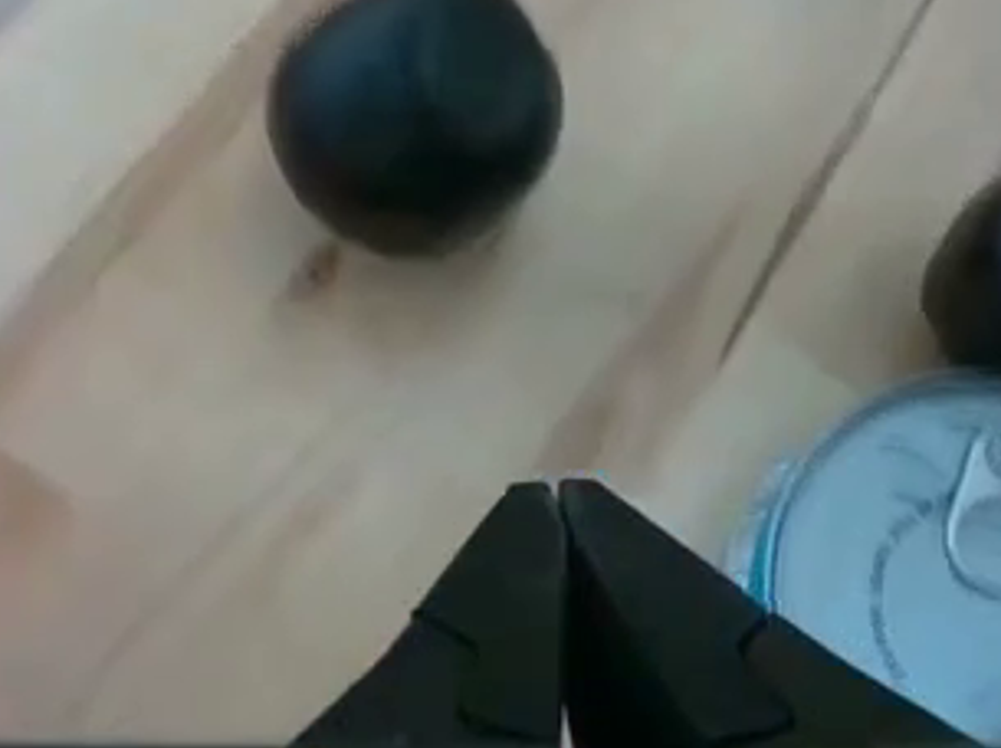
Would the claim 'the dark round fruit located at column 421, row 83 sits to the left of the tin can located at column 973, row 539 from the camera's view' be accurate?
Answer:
yes
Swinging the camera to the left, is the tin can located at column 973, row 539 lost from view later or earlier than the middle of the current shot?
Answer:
earlier
